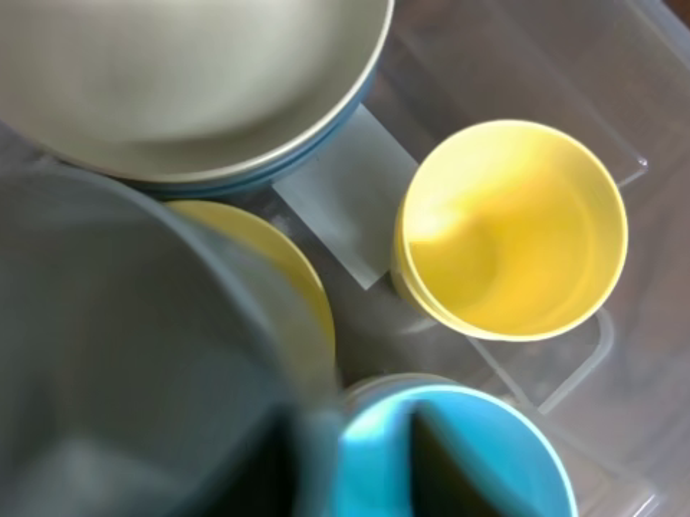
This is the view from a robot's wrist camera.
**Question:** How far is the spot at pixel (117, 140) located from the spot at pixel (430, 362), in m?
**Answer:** 0.191 m.

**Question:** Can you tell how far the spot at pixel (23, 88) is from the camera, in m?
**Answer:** 0.178 m.

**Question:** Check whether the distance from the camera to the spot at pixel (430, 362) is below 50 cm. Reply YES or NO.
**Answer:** YES.

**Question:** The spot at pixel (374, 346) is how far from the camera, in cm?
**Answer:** 25.2 cm.

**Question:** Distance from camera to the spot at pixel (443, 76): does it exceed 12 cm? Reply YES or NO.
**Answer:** YES.

